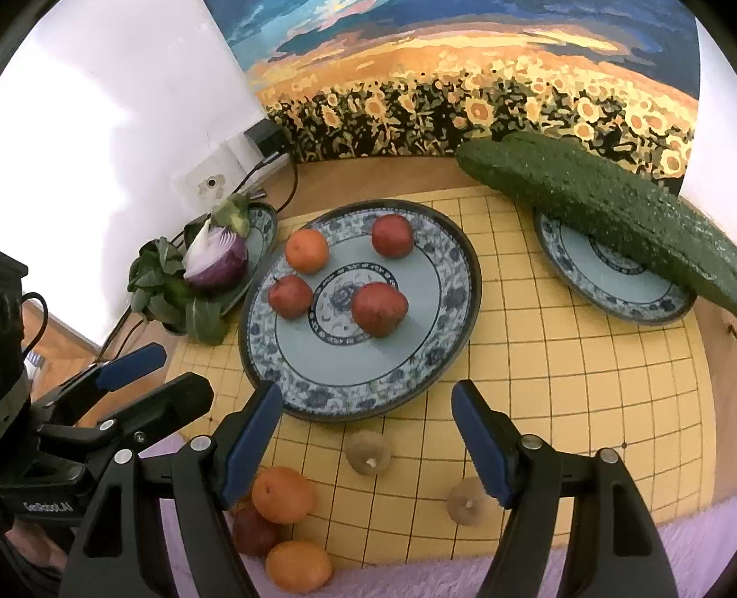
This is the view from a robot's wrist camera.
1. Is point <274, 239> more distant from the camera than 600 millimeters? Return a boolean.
False
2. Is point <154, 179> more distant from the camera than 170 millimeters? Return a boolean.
True
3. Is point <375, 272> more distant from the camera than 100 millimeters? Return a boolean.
True
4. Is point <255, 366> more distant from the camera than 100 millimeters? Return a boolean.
True
